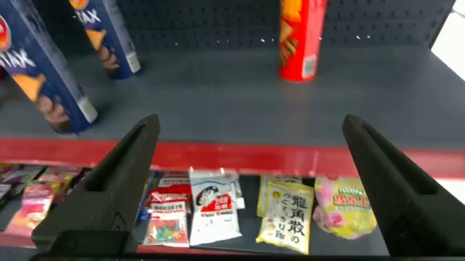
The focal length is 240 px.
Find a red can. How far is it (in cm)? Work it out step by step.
Pixel: (301, 40)
Endpoints: (280, 40), (320, 41)
Apparent span = √((320 - 280)² + (41 - 40)²) = 40 px
Physical span ≈ 6.2 cm
Distance = focal length · physical span / apparent span = 240 · 6.2 / 40 = 37.2 cm
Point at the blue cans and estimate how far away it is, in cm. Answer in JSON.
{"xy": [44, 72], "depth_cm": 29.0}
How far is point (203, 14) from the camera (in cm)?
50.2
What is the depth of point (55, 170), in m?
0.842
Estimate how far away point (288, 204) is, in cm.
67.1
